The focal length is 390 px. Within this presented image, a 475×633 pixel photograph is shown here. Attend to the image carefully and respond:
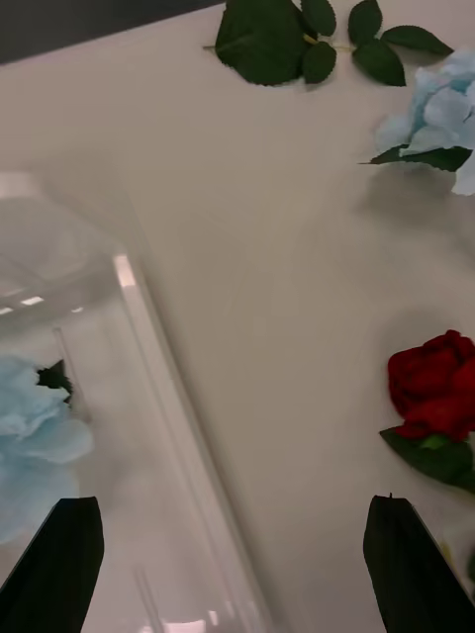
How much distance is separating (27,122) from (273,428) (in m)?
0.333

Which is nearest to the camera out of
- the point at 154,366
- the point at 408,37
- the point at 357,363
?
the point at 154,366

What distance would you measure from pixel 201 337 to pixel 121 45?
280 mm

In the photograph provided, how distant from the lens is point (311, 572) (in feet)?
0.950

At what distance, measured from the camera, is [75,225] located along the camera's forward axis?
0.238 meters

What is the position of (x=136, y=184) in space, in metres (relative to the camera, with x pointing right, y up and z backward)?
(-0.085, 0.113, -0.331)

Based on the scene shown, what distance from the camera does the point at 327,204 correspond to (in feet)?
1.124

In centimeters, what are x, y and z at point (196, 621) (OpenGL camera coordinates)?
(-2.7, -21.4, -26.8)

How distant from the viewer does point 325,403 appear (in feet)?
1.025

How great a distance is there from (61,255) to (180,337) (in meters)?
0.106

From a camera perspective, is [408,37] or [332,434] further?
[408,37]

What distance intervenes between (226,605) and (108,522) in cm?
10.2

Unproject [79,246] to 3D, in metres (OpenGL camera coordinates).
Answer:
(-0.105, 0.047, -0.261)

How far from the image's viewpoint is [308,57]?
1.155 ft

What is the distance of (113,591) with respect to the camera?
10.51 inches

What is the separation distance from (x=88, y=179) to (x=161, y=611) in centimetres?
33.7

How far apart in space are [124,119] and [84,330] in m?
0.191

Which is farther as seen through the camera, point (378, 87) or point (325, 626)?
point (378, 87)

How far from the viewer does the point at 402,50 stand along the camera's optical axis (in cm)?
37.7

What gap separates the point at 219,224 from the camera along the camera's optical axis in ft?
1.086

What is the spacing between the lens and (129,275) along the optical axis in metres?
0.275

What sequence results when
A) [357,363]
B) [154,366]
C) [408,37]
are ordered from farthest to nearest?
[408,37] > [357,363] > [154,366]

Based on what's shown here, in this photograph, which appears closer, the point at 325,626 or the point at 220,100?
the point at 325,626
